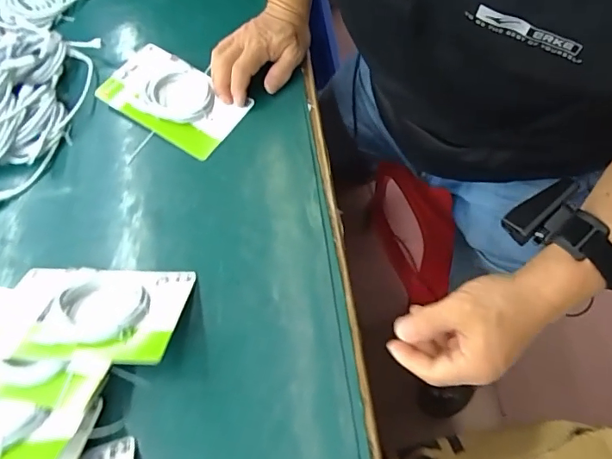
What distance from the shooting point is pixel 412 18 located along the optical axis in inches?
11.56

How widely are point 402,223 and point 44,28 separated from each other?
2.768 ft

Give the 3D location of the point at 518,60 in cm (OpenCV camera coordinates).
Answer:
(12.7, -10.0, 26.4)

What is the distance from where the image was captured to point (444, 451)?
60.6cm

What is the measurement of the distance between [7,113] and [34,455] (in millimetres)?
390

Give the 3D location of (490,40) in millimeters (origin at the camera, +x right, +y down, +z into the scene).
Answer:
(105, -108, 254)

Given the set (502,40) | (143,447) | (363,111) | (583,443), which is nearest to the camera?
(502,40)

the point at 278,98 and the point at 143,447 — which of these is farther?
the point at 278,98

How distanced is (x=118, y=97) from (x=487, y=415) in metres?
1.009

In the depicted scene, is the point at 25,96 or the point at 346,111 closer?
the point at 25,96

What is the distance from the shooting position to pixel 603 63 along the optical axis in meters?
0.241

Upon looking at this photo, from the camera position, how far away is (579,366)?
1166 mm

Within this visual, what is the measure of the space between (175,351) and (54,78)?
0.402 meters

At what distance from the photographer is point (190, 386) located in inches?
19.01

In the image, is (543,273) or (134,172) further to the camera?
(134,172)

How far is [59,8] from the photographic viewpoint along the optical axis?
72.9cm

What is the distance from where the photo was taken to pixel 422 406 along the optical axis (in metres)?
1.107

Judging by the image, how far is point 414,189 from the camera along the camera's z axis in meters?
0.925

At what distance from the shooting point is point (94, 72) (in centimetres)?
66.5

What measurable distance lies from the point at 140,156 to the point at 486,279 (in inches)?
16.61

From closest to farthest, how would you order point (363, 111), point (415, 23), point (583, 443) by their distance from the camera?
1. point (415, 23)
2. point (583, 443)
3. point (363, 111)

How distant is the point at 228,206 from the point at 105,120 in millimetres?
221

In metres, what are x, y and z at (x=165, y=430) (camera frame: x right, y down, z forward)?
(-0.121, 0.174, 0.471)
